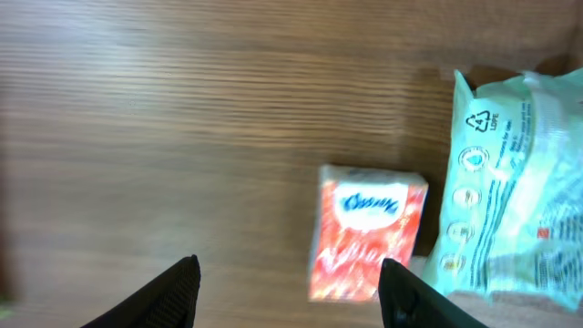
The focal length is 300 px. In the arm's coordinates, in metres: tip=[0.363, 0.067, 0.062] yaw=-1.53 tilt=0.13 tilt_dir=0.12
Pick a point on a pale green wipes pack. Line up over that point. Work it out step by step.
Pale green wipes pack: at (508, 249)
Where the gripper would land: (290, 182)
Offset right in the picture ≈ 0.108 m
Offset up in the picture ≈ -0.022 m
Picture right, in the arm's axes = (cos(yaw), sin(yaw)) = (cos(-1.53), sin(-1.53)) = (0.041, -0.999)
Picture up, in the arm's axes = (-sin(yaw), cos(yaw)) = (0.999, 0.041)
Move = offset right × picture right + offset up × picture up = 0.108 × (0.041, -0.999) + (-0.022) × (0.999, 0.041) = (-0.018, -0.109) m
New position = tip + move = (0.363, 0.067) + (-0.018, -0.109) = (0.345, -0.042) m
Distance to move = √((-0.018)² + (-0.109)²) = 0.110 m
Already lined up (within 0.02 m)? 0.110 ≥ 0.02, so no
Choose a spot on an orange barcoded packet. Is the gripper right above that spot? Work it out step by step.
Orange barcoded packet: at (371, 199)
Where the gripper would land: (290, 182)
Offset right in the picture ≈ 0.040 m
Offset up in the picture ≈ 0.000 m
Picture right, in the arm's axes = (cos(yaw), sin(yaw)) = (cos(-1.53), sin(-1.53)) = (0.041, -0.999)
Picture up, in the arm's axes = (-sin(yaw), cos(yaw)) = (0.999, 0.041)
Move = offset right × picture right + offset up × picture up = 0.040 × (0.041, -0.999) + 0.000 × (0.999, 0.041) = (0.002, -0.040) m
New position = tip + move = (0.363, 0.067) + (0.002, -0.040) = (0.365, 0.027) m
Distance to move = √(0.002² + (-0.040)²) = 0.040 m
Lined up (within 0.02 m)? 0.040 ≥ 0.02, so no
